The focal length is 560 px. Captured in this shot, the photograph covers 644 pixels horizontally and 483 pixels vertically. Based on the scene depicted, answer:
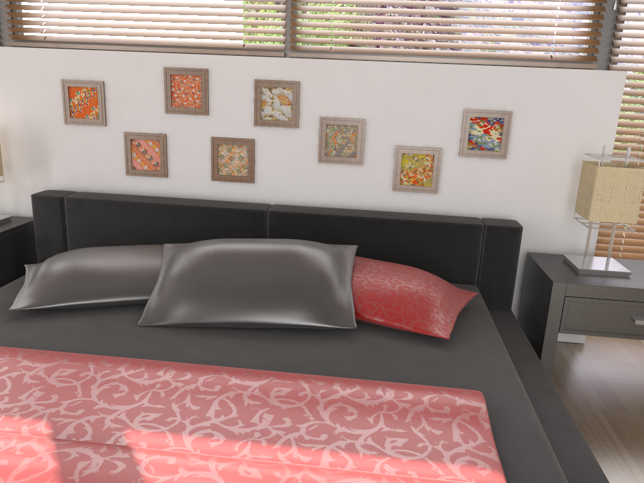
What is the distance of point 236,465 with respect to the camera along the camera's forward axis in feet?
3.61

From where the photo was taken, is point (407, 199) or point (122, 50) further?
point (122, 50)

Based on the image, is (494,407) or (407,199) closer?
(494,407)

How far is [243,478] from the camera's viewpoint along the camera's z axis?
1.06 metres

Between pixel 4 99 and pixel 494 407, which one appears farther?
pixel 4 99

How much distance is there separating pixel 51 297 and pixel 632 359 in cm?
235

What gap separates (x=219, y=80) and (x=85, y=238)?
933mm

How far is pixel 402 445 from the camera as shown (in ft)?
4.00

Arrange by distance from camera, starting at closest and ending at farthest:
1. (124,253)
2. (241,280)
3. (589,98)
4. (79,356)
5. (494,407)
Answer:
(494,407) → (79,356) → (241,280) → (124,253) → (589,98)

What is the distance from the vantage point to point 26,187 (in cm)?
269

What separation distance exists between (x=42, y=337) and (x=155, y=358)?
1.28ft

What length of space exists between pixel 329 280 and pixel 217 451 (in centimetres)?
81

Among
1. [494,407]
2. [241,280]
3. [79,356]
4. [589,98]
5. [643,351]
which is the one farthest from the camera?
[643,351]

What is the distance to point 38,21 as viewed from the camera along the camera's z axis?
2764 mm

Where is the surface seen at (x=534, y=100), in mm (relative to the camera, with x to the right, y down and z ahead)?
(890, -591, 2333)

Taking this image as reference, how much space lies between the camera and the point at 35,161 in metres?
2.65

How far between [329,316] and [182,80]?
1328 millimetres

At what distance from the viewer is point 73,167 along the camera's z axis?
2.64 m

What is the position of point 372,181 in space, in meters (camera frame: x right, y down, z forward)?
(0.23, -0.27, 2.50)

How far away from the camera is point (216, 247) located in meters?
1.95

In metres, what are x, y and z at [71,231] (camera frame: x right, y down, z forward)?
(-1.13, -0.05, 2.52)

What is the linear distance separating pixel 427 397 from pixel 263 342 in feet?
1.89

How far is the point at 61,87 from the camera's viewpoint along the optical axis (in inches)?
99.7
